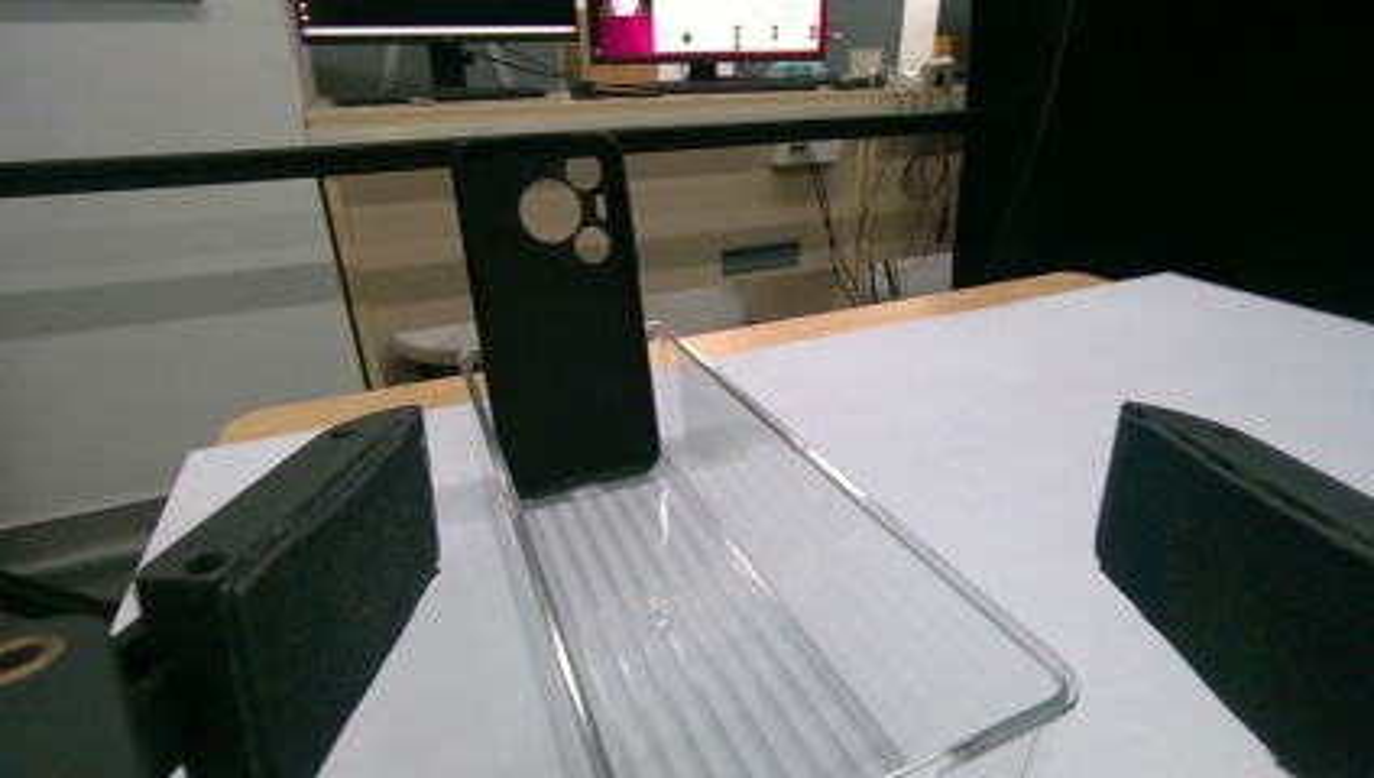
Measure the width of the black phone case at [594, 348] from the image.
3.1in
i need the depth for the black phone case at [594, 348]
13.3in
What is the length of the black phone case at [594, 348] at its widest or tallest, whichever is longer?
6.4in
